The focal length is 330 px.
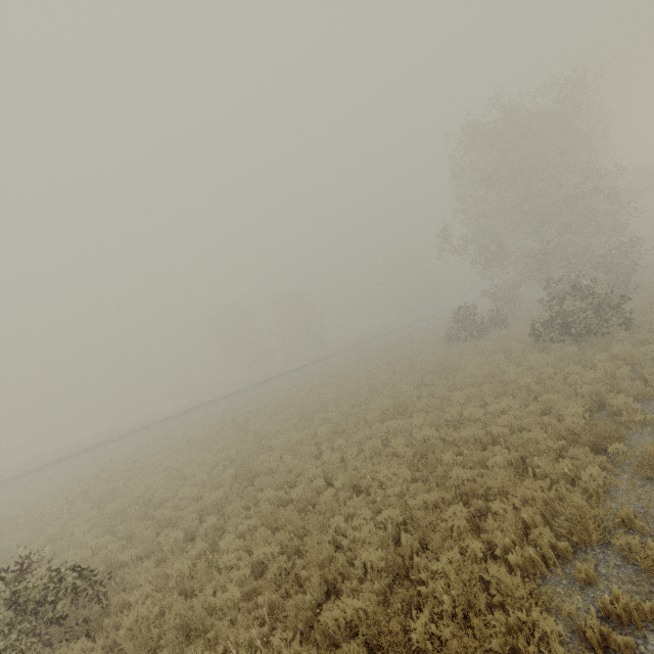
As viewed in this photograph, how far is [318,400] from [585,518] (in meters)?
16.7

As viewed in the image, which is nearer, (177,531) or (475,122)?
(177,531)

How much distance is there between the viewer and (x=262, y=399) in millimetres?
28422

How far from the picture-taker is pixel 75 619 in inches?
266

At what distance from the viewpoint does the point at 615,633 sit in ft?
13.2

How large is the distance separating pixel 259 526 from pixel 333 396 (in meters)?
12.6

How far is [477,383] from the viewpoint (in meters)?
14.7

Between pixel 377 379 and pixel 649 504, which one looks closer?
pixel 649 504

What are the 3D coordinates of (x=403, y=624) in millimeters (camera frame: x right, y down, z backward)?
(1099, 4302, -4723)

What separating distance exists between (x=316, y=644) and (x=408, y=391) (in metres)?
11.7

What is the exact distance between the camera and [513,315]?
100 ft

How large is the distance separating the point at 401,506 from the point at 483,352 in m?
15.9

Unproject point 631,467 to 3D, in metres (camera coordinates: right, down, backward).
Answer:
(5.85, 2.70, -6.29)

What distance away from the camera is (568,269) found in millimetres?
27922

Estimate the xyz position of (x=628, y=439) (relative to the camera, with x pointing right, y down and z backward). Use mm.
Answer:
(7088, 2651, -7676)

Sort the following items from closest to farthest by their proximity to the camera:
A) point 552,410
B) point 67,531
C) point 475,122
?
point 552,410 < point 67,531 < point 475,122

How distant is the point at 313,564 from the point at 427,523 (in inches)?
94.6

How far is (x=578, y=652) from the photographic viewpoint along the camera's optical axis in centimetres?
367

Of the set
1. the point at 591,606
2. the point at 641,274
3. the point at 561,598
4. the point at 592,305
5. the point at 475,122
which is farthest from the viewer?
the point at 641,274

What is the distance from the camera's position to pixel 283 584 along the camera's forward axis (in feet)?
21.9

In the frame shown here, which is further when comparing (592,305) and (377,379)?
(377,379)

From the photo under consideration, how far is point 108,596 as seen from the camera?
23.5ft
